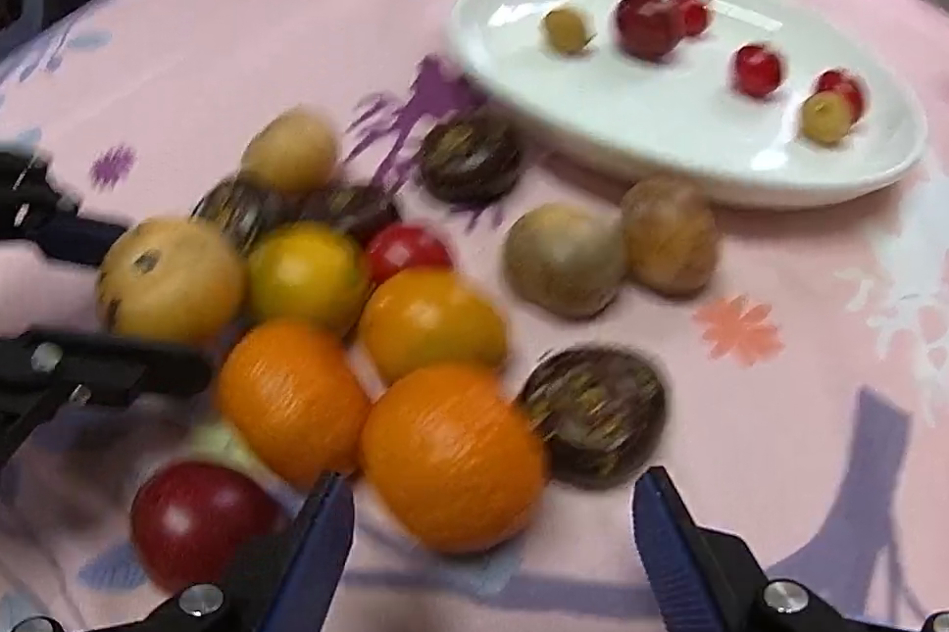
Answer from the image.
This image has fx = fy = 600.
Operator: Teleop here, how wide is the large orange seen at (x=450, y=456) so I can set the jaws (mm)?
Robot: 38
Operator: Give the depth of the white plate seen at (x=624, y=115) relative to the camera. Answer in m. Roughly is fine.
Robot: 0.27
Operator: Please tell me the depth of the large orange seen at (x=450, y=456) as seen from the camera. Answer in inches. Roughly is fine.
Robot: 5
